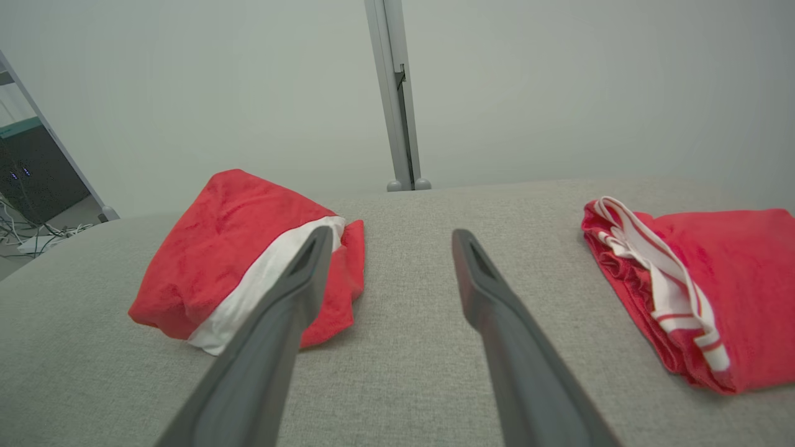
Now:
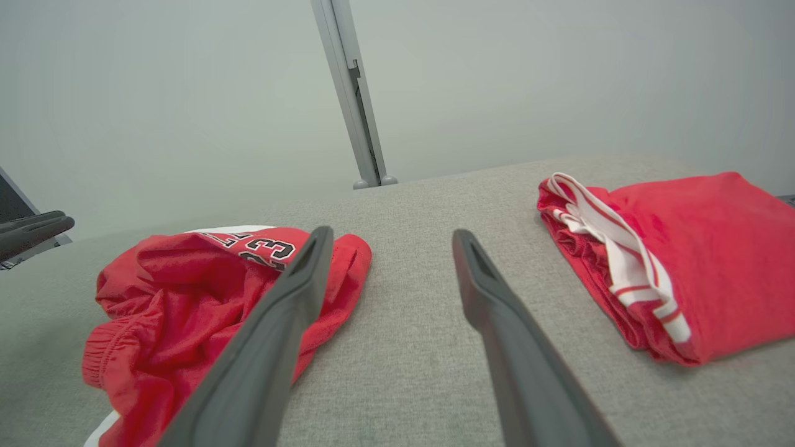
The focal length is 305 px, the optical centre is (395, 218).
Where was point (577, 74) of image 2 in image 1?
[624, 92]
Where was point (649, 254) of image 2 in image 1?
[694, 285]
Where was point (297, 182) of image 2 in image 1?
[334, 178]
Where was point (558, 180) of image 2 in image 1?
[605, 203]
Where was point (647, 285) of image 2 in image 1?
[690, 314]
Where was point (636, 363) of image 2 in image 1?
[673, 387]
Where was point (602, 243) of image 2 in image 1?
[647, 269]
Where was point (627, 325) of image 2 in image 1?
[666, 349]
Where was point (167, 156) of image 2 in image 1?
[214, 144]
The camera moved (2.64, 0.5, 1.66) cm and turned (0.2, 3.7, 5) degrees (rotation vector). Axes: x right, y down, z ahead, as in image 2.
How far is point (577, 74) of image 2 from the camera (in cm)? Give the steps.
Same point in image 1: (624, 92)
Lens distortion: small
Without the rotation = (624, 92) rotated by (-0.2, -3.7, -5) degrees = (583, 81)
Shift in y = 81 − 74 = 7 px, too small to triangulate
Depth by eye ≈ 58.7 cm
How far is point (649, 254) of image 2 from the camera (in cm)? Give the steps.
Same point in image 1: (694, 285)
Lens distortion: too large to triangulate
Depth by eye ≈ 18.2 cm
